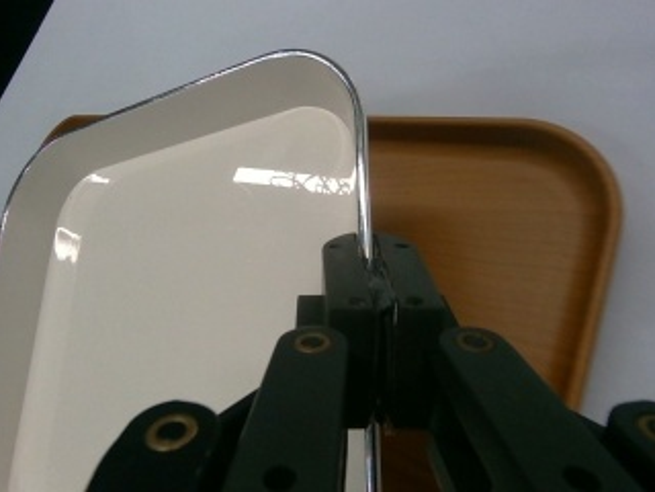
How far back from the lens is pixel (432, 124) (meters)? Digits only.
0.158

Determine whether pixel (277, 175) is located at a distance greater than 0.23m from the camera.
No.

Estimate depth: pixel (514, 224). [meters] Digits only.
0.140

